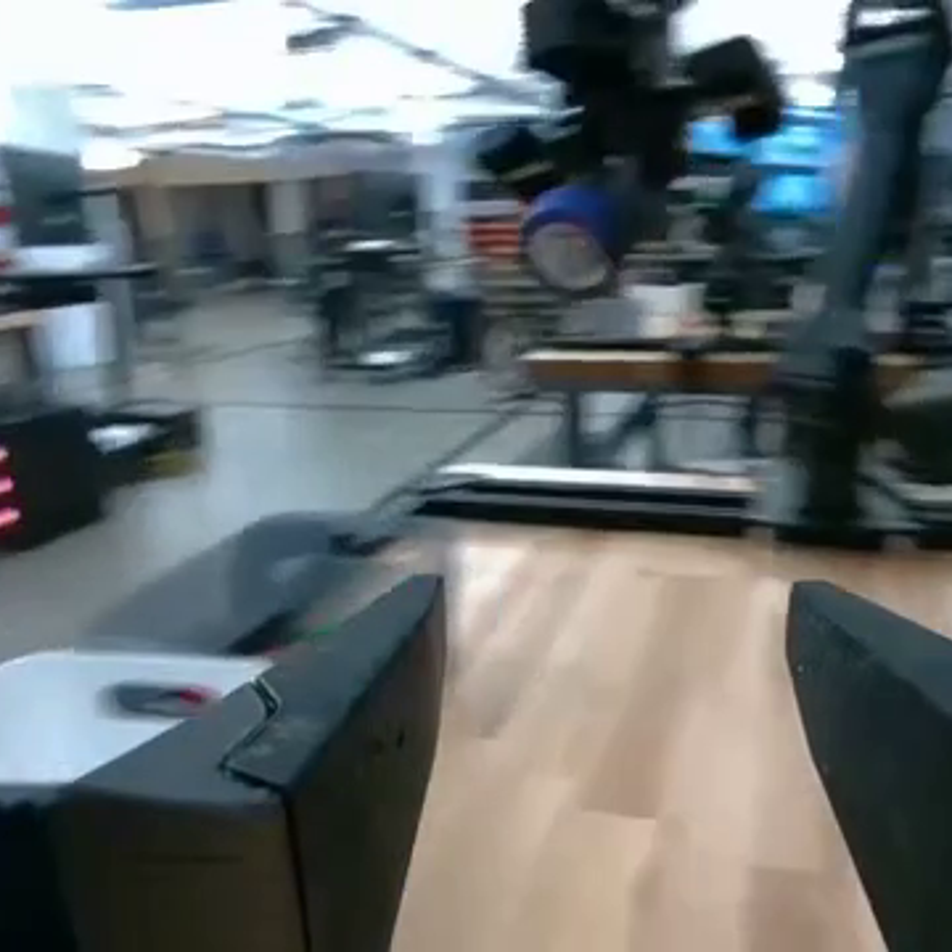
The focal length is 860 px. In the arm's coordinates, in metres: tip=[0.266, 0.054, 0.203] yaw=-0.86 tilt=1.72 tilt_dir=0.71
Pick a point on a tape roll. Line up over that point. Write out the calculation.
Tape roll: pixel (572, 236)
Where the gripper would land: below the picture
Error right in the picture ≈ 0.005 m
Error up in the picture ≈ 0.390 m
Picture right, in the arm's axes = (cos(yaw), sin(yaw)) = (cos(-0.86), sin(-0.86)) = (0.652, -0.758)
Picture up, in the arm's axes = (-sin(yaw), cos(yaw)) = (0.758, 0.652)
Move = error right * picture right + error up * picture up = 0.005 * (0.652, -0.758) + 0.390 * (0.758, 0.652) = (0.299, 0.250) m
Target = tip + move = (0.266, 0.054) + (0.299, 0.250) = (0.565, 0.304) m
Length of the move = sqrt(0.299^2 + 0.250^2) = 0.390 m
Lined up already (within 0.02 m)? 0.390 >= 0.02, so no
